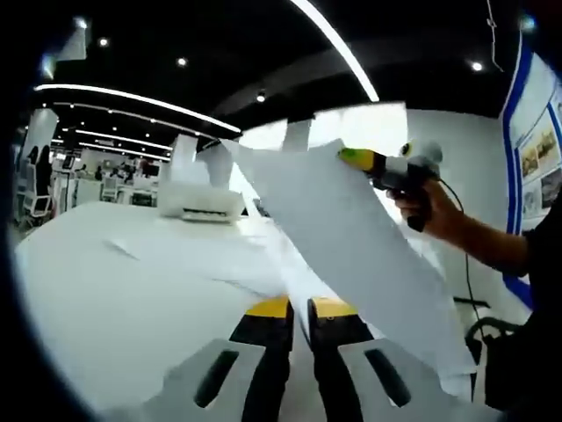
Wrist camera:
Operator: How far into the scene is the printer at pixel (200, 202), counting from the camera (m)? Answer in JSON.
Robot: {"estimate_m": 0.74}
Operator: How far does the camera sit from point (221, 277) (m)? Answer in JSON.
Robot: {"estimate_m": 0.24}
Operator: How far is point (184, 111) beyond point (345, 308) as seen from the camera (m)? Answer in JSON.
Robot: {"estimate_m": 2.90}
